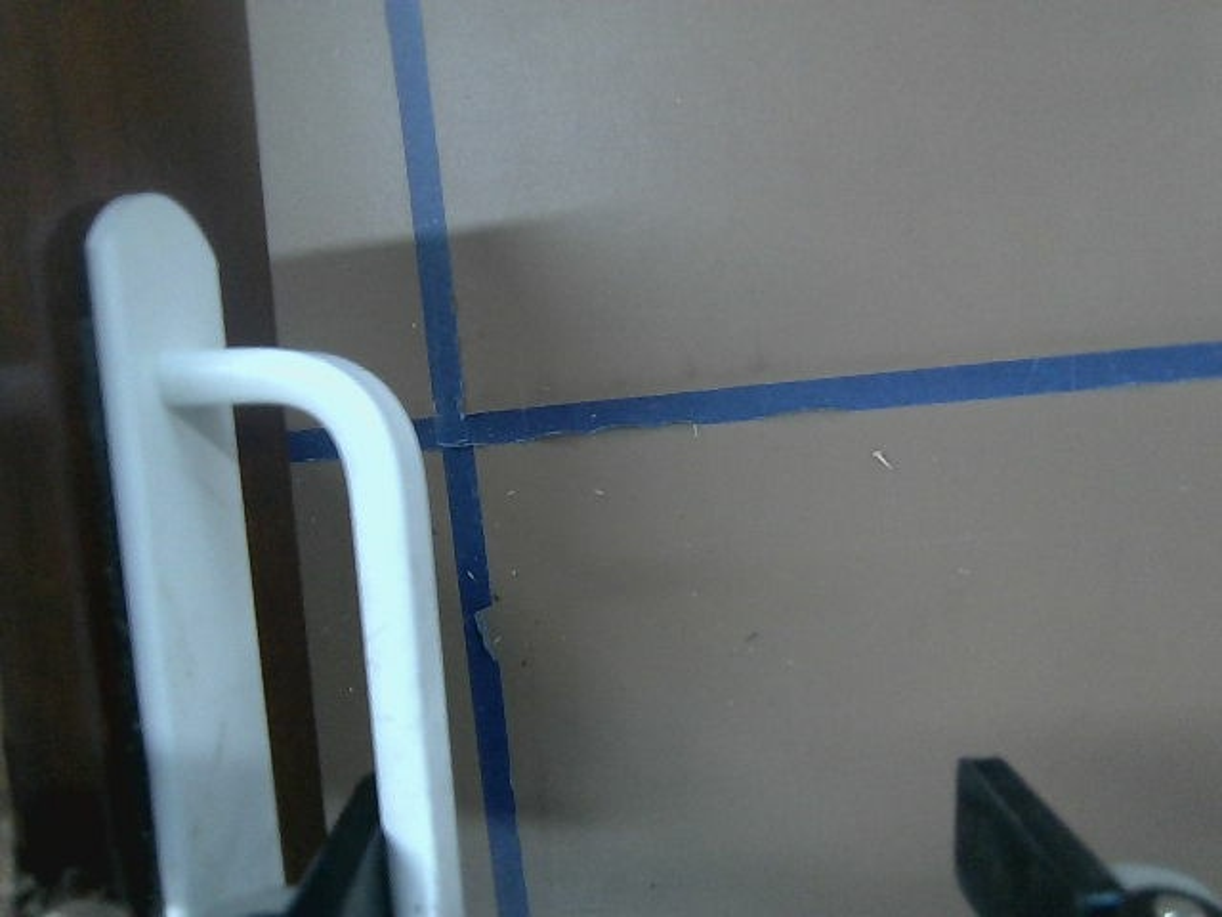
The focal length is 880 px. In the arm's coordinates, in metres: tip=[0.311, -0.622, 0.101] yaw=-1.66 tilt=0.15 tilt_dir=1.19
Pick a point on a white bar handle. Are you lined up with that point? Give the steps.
White bar handle: at (403, 631)
Going straight down, the gripper lands at: (707, 639)
Offset right in the image ≈ -0.036 m
Offset up in the image ≈ 0.038 m
Image right, in the arm's axes = (cos(yaw), sin(yaw)) = (cos(-1.66), sin(-1.66)) = (-0.089, -0.996)
Image up, in the arm's axes = (-sin(yaw), cos(yaw)) = (0.996, -0.089)
Move = offset right * image right + offset up * image up = -0.036 * (-0.089, -0.996) + 0.038 * (0.996, -0.089) = (0.041, 0.032) m
New position = tip + move = (0.311, -0.622) + (0.041, 0.032) = (0.352, -0.590) m
Distance to move = sqrt(0.041^2 + 0.032^2) = 0.052 m
Lined up (within 0.02 m)? 0.052 >= 0.02, so no
